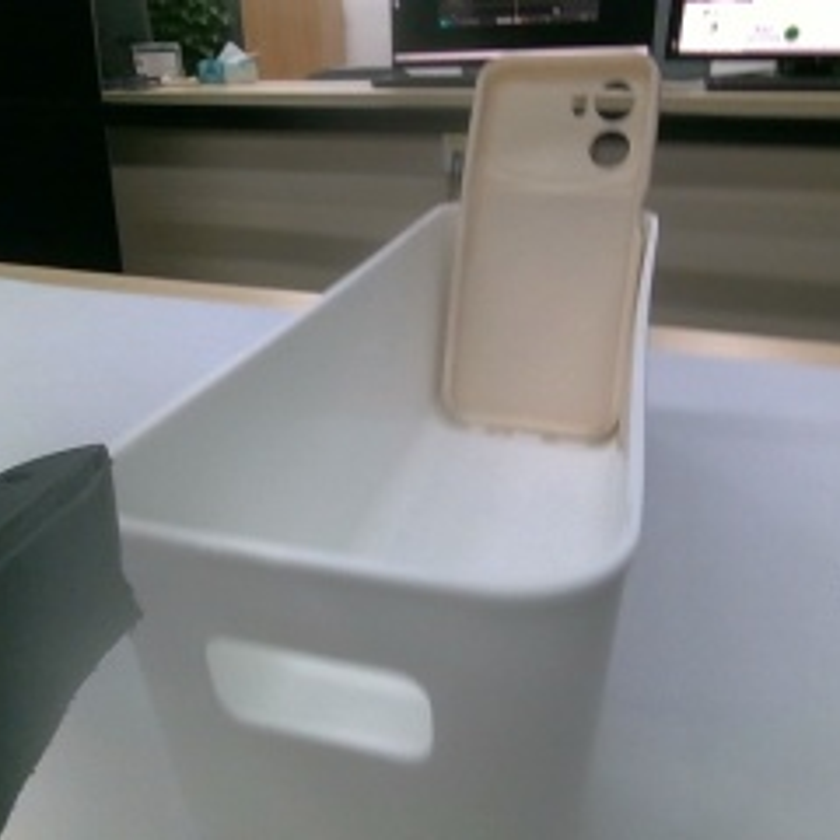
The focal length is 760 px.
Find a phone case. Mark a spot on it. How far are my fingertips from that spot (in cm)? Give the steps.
Where the fingertips would meet: at (478, 476), depth ≈ 11.2 cm
Phone case: at (561, 145), depth ≈ 34.1 cm
Forward = object depth − fingertip depth = 34.1 − 11.2 = 22.9 cm
Right of the fingertips ≈ 5.6 cm
Down from the fingertips ≈ -13.2 cm
Distance = √(forward² + right² + down²) = √(22.9² + 5.6² + (-13.2)²) = 27.0 cm
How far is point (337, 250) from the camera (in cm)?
166.0
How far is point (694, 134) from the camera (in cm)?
104.7
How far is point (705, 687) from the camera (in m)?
0.222
